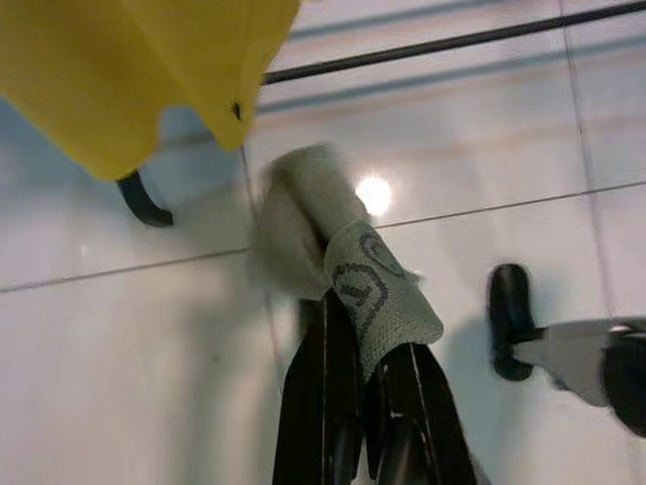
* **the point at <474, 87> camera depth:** 66.4 cm
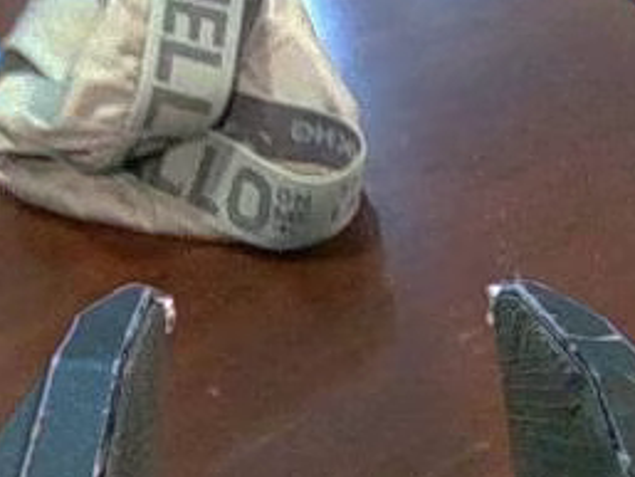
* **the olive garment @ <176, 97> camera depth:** 33.0 cm
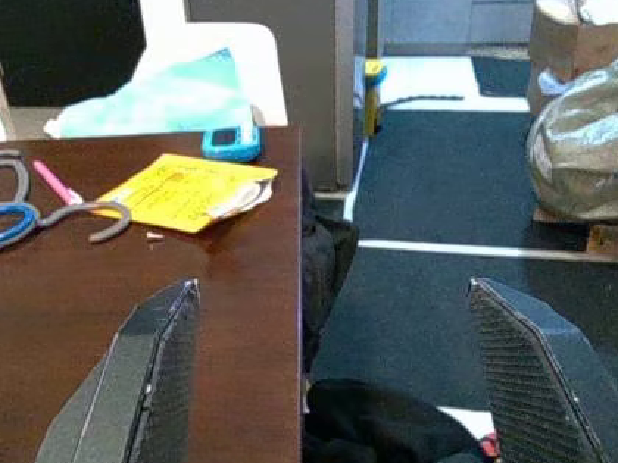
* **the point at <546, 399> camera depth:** 8.3 cm
